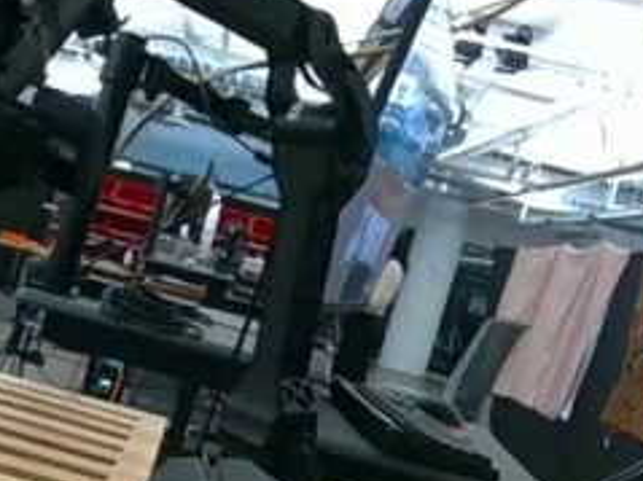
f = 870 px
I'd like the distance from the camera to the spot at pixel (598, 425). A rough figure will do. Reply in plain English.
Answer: Around 5.4 m.
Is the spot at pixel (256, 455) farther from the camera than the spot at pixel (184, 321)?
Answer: No.
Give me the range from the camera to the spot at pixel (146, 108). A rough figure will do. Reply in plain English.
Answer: The depth is 1.3 m.
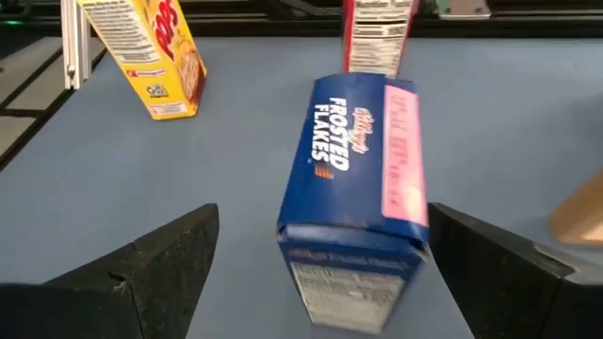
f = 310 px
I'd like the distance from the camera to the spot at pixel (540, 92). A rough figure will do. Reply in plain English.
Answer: Around 0.3 m.
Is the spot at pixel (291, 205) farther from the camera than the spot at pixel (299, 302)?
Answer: No.
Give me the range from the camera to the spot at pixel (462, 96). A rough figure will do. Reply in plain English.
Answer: The depth is 0.3 m.
